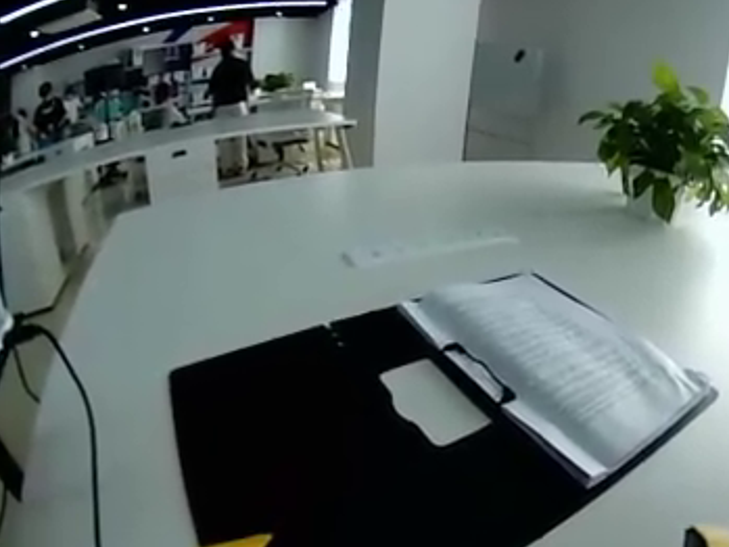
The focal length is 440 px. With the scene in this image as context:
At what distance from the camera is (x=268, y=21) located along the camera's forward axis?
20.607 feet

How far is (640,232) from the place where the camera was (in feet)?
2.57

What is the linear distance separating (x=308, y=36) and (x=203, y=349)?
7399mm

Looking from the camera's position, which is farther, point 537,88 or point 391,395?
point 537,88

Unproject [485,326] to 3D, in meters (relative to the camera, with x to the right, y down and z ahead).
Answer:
(0.127, 0.056, 0.449)

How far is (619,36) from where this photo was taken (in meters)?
2.37

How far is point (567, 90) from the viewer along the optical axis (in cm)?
288.6

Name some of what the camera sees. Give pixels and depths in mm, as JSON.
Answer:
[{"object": "folder", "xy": [354, 443], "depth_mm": 334}]

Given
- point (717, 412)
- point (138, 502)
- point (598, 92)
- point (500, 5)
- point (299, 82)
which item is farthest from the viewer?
point (299, 82)

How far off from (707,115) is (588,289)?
607 millimetres

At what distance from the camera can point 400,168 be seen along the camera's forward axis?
1213 mm

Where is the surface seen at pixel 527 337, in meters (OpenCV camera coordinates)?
(0.167, 0.065, 0.428)

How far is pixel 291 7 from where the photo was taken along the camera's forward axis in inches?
246.91

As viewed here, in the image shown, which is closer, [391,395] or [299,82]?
[391,395]

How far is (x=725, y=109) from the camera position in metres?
1.81

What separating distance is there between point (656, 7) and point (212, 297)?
3.10 metres

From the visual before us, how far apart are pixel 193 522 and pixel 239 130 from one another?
7.855ft

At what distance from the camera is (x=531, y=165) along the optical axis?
4.298ft
